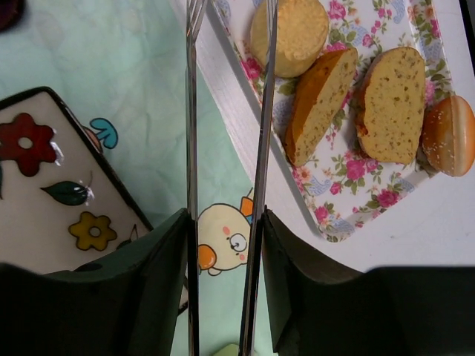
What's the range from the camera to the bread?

roughly 22.4 cm

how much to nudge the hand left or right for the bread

right 4.9 cm

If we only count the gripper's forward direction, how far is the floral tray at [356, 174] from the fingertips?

roughly 12.2 cm

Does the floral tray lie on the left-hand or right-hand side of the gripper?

right

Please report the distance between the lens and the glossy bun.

roughly 29.1 cm

